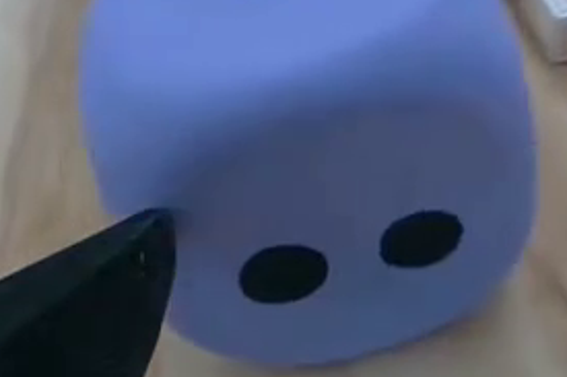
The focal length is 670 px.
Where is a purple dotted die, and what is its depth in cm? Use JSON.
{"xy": [306, 91], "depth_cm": 10.3}
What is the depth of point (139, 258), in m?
0.092
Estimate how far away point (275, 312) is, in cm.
12.9
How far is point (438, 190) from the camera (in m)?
0.120
